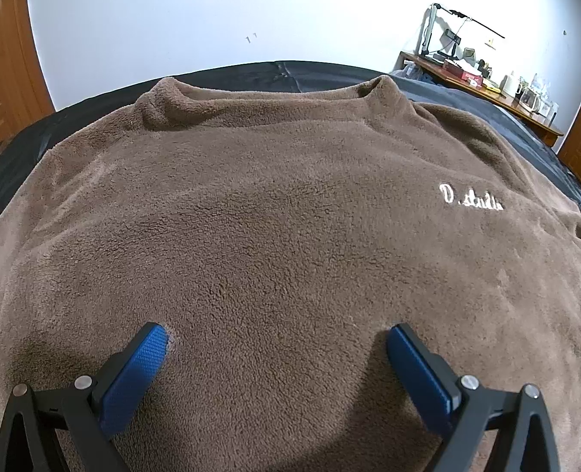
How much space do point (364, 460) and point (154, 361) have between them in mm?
91

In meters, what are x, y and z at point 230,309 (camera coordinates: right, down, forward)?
(-0.025, 0.031, 0.107)

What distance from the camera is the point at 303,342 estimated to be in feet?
0.33

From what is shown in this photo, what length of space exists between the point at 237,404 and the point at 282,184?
117 mm

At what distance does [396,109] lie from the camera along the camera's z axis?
0.768 ft

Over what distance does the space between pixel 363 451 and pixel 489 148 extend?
28.0 centimetres

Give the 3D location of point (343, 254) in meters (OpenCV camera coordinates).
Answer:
(0.026, 0.009, 0.127)

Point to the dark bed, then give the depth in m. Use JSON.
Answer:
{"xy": [295, 73], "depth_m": 0.330}

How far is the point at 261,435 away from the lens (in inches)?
3.05

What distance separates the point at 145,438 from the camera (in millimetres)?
69

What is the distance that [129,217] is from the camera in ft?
0.42

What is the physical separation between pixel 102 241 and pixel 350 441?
0.15 meters

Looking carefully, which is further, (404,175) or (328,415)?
(404,175)

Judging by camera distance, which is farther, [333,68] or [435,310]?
[333,68]

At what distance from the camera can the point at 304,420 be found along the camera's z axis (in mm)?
82

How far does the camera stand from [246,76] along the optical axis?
0.32 metres

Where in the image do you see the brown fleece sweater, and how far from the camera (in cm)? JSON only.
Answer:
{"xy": [265, 222], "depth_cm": 13.5}

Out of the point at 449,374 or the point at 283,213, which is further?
the point at 283,213

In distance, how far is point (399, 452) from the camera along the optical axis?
7.3cm
